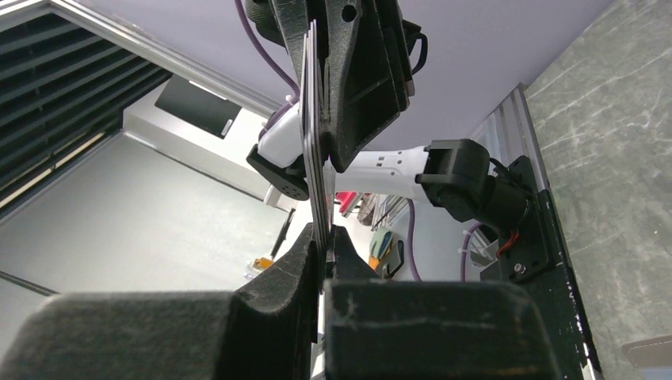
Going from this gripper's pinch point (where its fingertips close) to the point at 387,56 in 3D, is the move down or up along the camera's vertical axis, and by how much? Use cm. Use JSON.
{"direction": "up", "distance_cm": 9.5}

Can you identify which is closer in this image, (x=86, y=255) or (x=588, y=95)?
(x=588, y=95)

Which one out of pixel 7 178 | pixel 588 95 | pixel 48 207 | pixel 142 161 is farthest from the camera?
pixel 142 161

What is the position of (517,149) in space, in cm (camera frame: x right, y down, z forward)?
(28.0, -6.3, 54.8)

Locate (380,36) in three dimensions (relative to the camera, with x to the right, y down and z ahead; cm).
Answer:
(2.1, -8.5, 19.1)

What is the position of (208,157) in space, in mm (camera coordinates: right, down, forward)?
(-1287, -302, 3310)

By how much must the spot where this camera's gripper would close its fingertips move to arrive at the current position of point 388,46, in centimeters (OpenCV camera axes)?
(3.3, -10.1, 4.9)

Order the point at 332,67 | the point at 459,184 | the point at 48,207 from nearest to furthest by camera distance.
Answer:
the point at 332,67 → the point at 459,184 → the point at 48,207

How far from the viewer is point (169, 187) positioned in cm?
314.5

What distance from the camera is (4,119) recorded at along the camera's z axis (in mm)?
2122

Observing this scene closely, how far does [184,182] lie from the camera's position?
323.4 cm

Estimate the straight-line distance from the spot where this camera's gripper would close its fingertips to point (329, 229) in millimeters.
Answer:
20

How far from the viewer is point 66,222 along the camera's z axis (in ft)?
8.600

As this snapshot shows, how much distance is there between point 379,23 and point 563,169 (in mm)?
364

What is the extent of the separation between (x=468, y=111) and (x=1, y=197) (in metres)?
3.226

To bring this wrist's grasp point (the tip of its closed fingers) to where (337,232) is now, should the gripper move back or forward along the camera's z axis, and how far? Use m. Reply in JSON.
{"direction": "back", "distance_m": 0.021}

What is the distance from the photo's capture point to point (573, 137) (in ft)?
1.452

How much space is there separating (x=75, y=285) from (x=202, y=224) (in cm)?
97.9

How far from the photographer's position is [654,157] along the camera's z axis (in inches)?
12.92

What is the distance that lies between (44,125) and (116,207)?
2.533 ft

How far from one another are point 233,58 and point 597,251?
713mm

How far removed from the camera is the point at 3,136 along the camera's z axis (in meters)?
2.183

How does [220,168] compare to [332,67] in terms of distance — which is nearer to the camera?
[332,67]

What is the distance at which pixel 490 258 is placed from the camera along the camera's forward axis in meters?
0.481

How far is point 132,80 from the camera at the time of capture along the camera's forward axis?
3166 mm

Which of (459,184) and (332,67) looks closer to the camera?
(332,67)

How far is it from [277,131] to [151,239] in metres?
2.811
